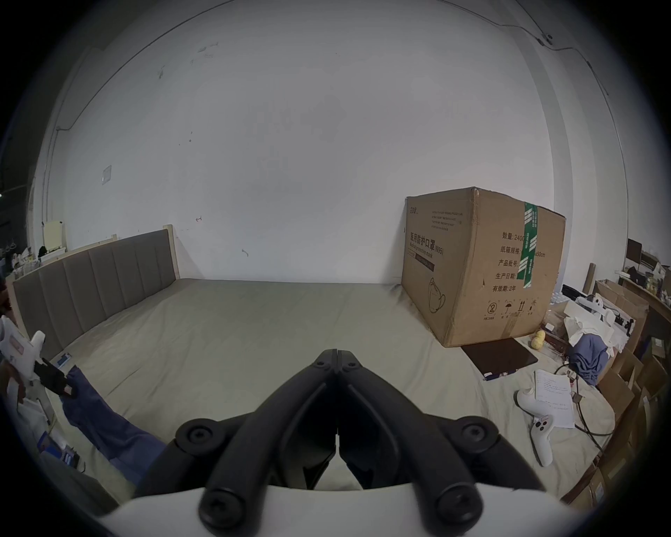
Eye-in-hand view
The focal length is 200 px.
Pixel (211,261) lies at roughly 44.4 inches from the camera.
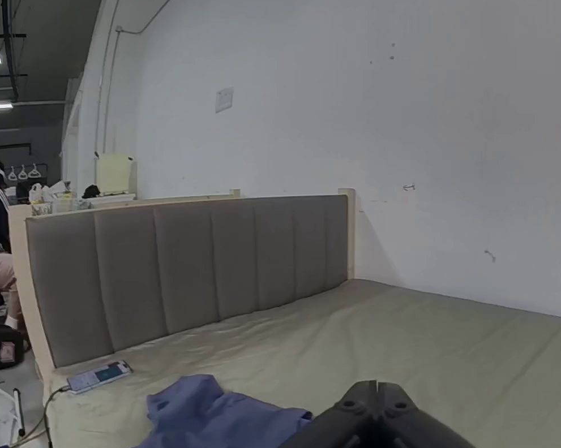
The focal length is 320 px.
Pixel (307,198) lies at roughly 45.4 inches from the camera.
